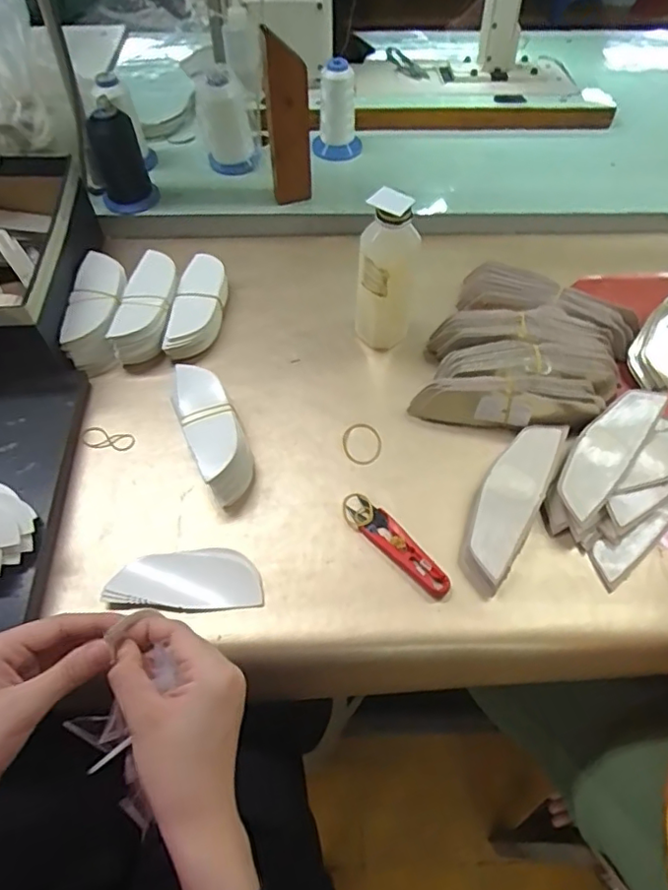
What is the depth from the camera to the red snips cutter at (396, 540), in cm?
52.8
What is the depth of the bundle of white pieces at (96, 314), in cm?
65.4
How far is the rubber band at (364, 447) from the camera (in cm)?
59.1
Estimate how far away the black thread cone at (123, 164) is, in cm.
73.3
